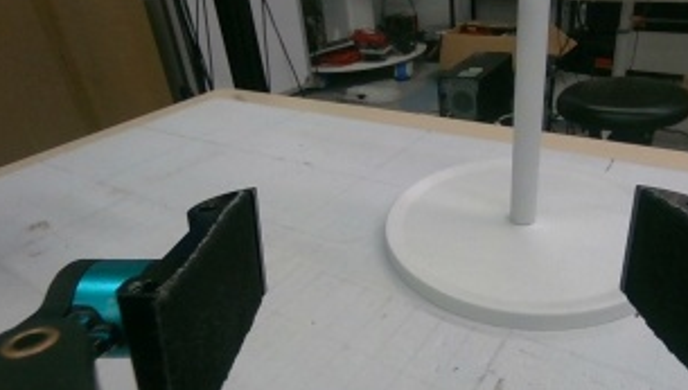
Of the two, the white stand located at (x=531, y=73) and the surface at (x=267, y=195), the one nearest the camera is the white stand located at (x=531, y=73).
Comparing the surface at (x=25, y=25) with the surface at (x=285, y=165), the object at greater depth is the surface at (x=25, y=25).
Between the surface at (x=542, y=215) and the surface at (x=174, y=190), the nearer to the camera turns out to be the surface at (x=542, y=215).
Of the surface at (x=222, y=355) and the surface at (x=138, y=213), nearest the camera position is the surface at (x=222, y=355).
